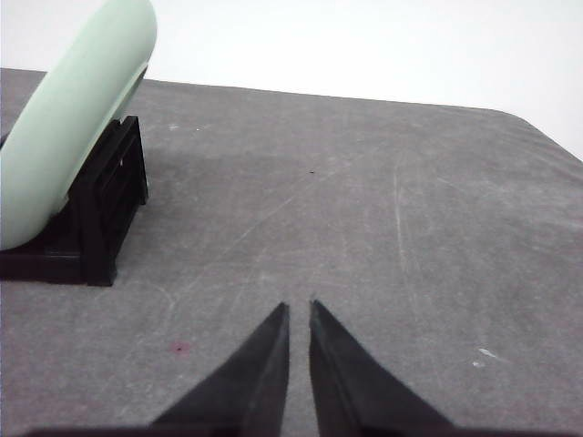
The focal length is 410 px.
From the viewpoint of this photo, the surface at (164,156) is 460 mm away.
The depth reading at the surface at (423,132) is 611 mm.
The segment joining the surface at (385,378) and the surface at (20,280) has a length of 289 mm.
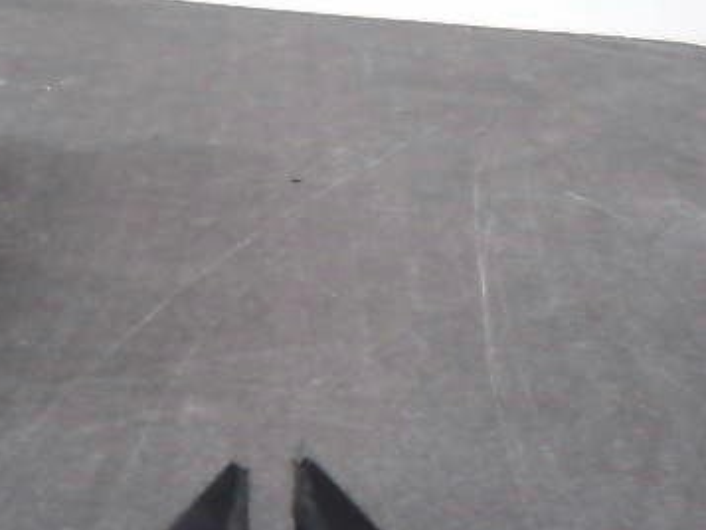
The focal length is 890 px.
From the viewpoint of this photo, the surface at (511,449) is 315 mm away.
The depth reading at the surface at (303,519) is 105 mm.
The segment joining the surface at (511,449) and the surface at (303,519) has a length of 221 mm.
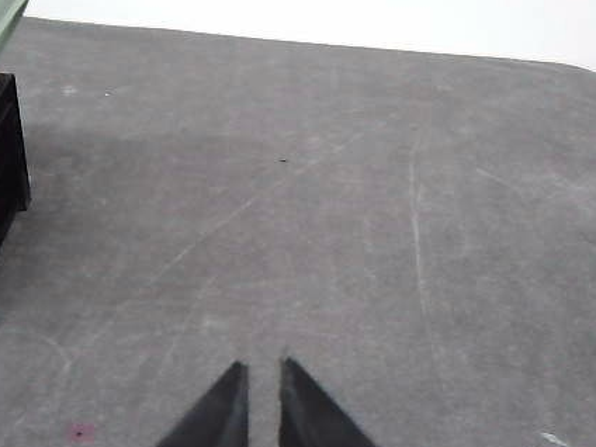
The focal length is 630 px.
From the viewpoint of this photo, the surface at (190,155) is 454 mm away.
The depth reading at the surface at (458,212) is 434 mm.
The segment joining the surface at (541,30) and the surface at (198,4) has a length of 381 mm.
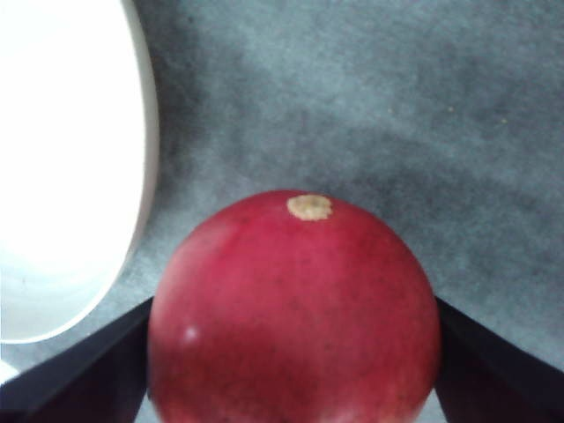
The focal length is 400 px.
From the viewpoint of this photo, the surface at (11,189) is 191 mm away.
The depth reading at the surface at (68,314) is 168 mm.
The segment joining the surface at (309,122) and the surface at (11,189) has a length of 150 mm.
